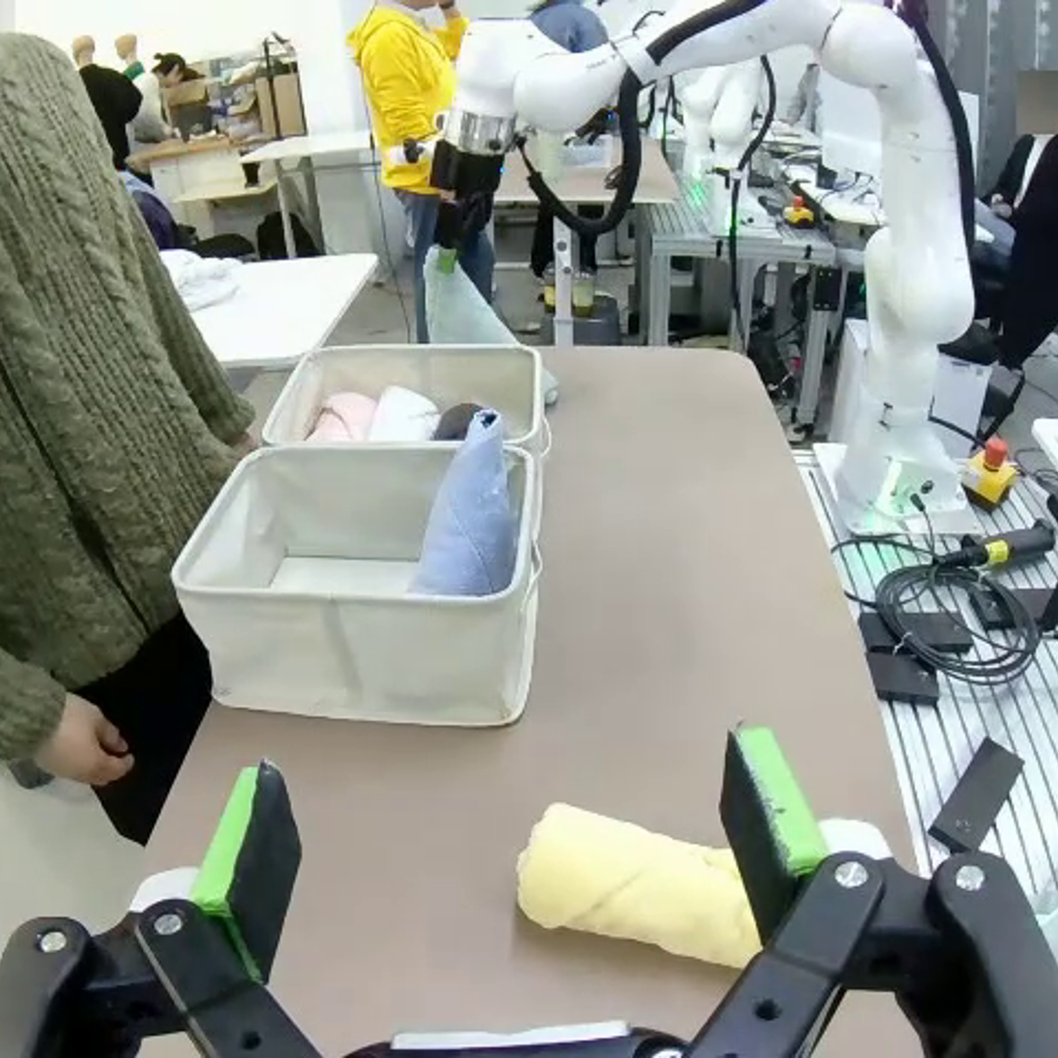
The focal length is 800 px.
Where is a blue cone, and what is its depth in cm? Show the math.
Pixel: (470, 512)
Edges: (438, 496), (519, 516)
Size in pixels = √((519 - 438)² + (516 - 496)²) = 83 px
Physical size ≈ 7.3 cm
Distance from the camera = focal length · physical size / size in pixels = 800 · 7.3 / 83 = 70.4 cm
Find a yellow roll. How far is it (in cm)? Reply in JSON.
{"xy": [635, 880], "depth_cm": 44.8}
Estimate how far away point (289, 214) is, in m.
4.054
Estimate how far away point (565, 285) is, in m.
2.510
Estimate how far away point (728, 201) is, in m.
2.359
